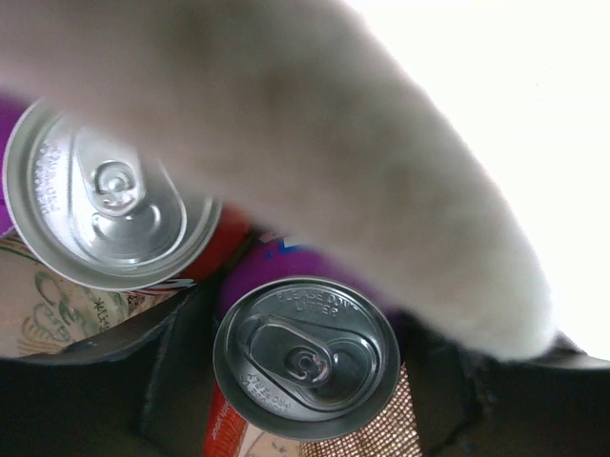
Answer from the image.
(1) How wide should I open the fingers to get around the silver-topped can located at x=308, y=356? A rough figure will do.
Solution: About 5 centimetres across.
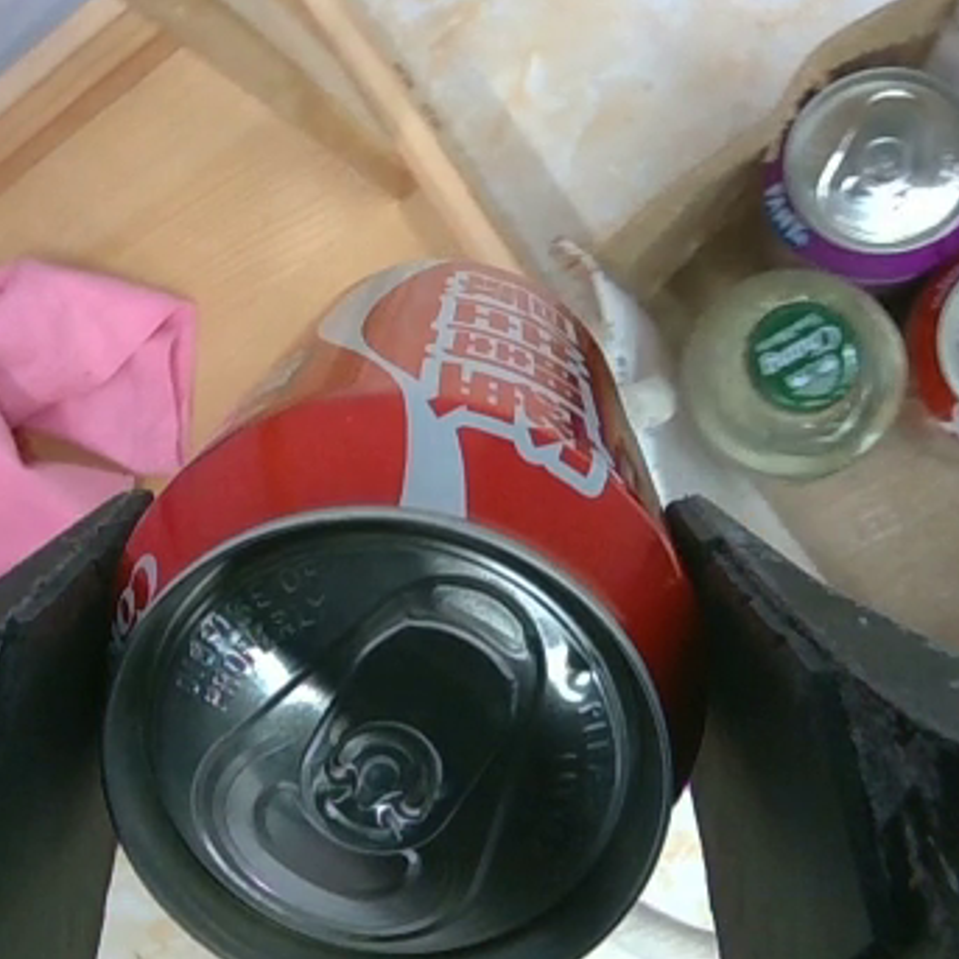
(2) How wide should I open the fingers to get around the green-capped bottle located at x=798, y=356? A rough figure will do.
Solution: About 6 centimetres across.
